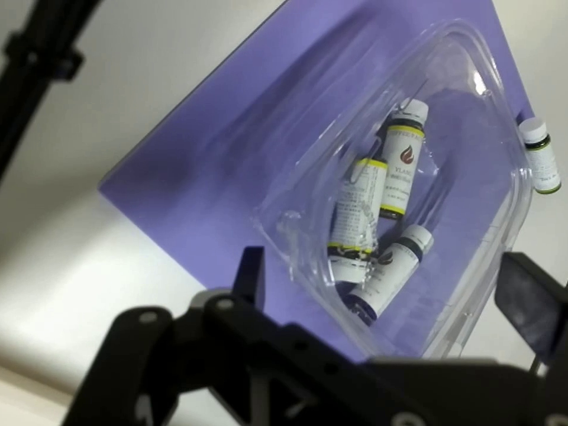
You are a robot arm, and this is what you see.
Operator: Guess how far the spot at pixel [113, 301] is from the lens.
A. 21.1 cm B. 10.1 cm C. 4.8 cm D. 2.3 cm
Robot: A.
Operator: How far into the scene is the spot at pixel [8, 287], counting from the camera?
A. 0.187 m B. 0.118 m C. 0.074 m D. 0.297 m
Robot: A.
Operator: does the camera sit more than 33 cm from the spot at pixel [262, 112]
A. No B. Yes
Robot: A.
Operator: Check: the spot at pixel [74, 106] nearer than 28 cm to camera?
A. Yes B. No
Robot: A.
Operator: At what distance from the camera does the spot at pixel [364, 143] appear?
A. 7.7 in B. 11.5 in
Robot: B.
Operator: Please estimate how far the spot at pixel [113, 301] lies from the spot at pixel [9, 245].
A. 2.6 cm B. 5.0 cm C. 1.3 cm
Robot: B.
